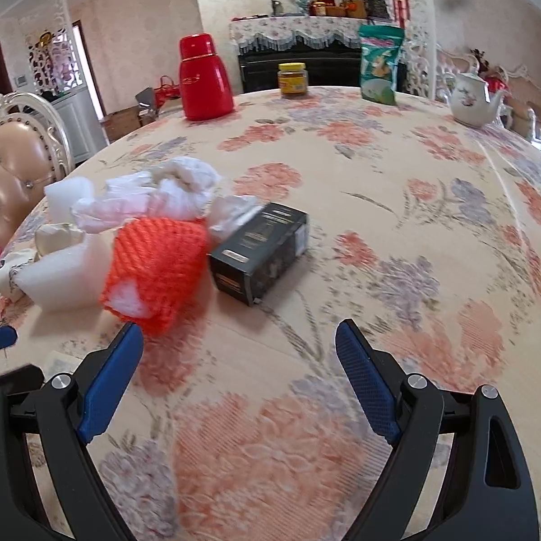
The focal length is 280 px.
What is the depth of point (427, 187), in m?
0.30
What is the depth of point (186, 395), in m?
0.17
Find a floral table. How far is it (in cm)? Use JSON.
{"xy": [396, 234], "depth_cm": 24.8}
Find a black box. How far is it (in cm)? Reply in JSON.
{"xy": [261, 250], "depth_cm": 20.1}
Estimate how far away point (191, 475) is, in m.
0.12
